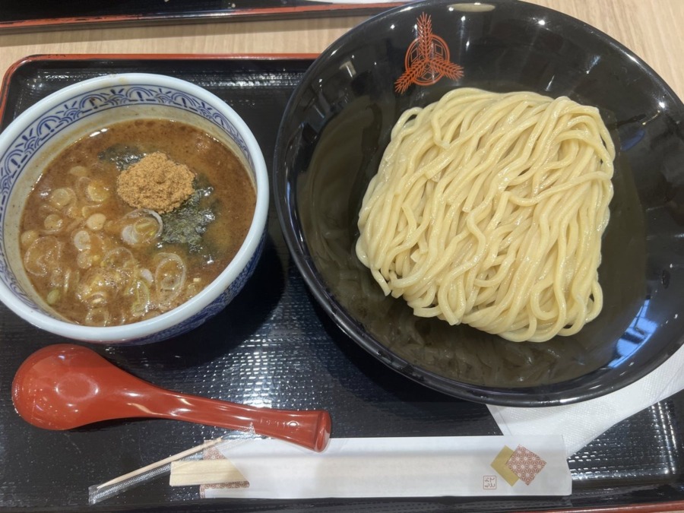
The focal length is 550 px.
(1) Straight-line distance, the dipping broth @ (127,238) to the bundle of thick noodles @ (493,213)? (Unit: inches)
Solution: 7.8 in.
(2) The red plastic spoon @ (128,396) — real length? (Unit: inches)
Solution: 6.4 in.
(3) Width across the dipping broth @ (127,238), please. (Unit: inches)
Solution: 4.8 in.
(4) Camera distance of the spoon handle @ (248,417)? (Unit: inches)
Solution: 11.3 in.
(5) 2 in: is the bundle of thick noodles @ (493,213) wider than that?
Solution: Yes.
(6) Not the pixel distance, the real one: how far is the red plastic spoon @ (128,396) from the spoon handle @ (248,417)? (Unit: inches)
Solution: 2.5 in.
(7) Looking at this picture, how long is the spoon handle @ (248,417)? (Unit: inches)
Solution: 3.6 in.
